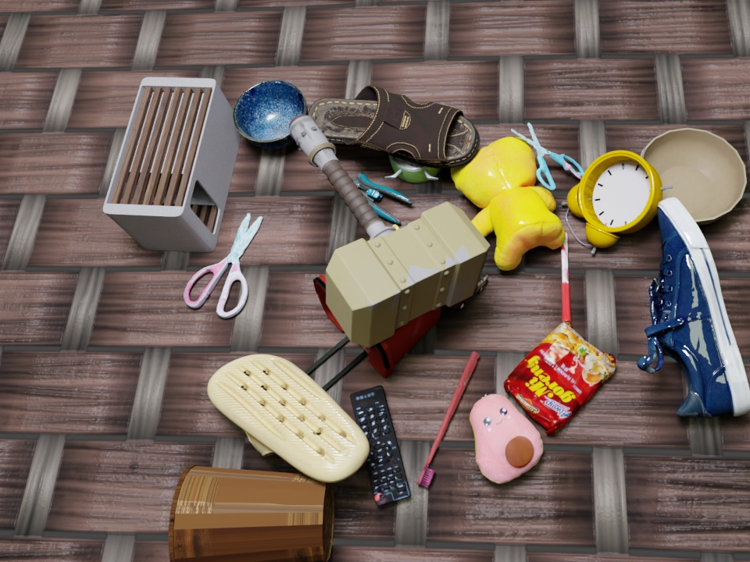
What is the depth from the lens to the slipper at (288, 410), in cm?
92.3
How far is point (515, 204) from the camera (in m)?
0.981
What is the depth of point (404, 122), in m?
1.003
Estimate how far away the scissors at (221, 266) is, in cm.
105.6
